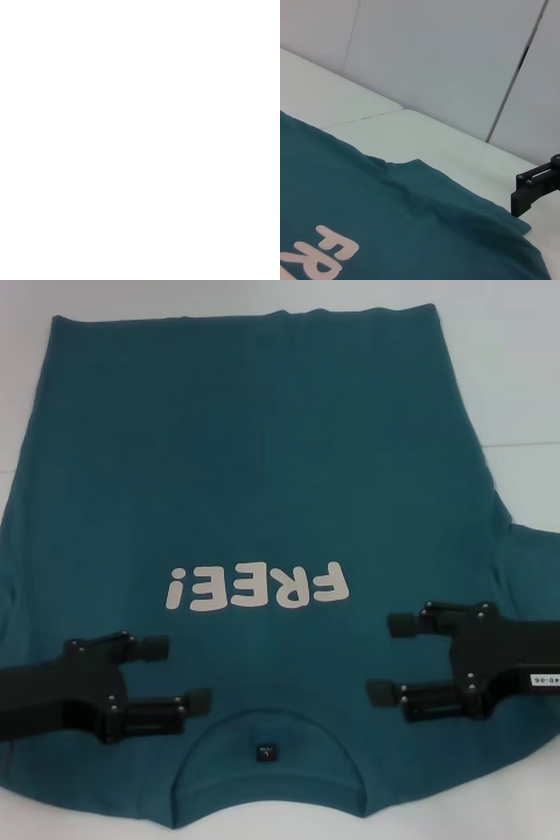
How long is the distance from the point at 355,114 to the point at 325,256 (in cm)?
41.4

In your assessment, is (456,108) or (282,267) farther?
(456,108)

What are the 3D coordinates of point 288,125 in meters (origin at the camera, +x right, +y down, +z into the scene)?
(-0.188, -0.021, 0.579)

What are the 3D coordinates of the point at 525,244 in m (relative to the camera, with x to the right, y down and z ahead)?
(0.117, 0.117, 0.468)

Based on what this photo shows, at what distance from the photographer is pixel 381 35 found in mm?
903

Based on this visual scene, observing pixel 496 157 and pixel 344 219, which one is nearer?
pixel 344 219

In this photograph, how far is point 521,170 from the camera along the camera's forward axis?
746mm

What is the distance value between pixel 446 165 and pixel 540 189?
0.797ft

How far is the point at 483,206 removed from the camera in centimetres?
54.3

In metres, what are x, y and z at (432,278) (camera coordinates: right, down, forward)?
(0.011, 0.125, 0.371)

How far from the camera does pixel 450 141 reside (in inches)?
30.11

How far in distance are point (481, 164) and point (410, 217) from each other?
279 mm

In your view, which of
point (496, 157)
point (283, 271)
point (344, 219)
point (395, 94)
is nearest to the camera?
point (283, 271)

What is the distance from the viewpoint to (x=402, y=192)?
0.504m

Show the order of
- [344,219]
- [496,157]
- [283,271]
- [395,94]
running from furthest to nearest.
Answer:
[395,94], [496,157], [344,219], [283,271]

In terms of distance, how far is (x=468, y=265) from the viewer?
409 mm

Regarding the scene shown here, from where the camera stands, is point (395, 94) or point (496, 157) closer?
point (496, 157)

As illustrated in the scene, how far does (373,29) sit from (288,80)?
234mm

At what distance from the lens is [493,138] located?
0.836m

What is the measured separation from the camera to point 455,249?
430 mm

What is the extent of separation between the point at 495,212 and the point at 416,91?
42.4 cm

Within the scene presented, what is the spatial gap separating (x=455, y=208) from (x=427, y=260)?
11.9cm

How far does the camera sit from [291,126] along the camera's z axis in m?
0.580
